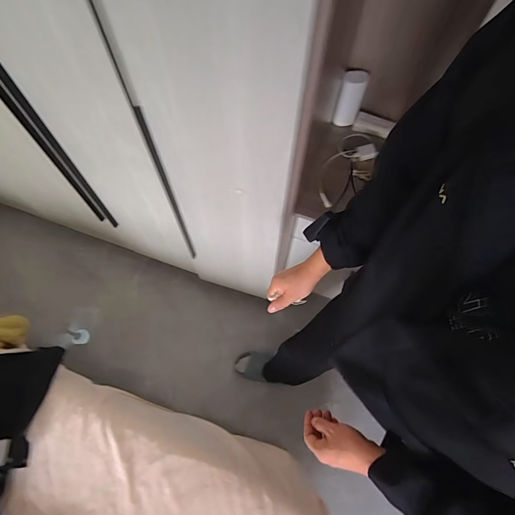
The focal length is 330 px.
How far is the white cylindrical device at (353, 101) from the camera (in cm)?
111.2
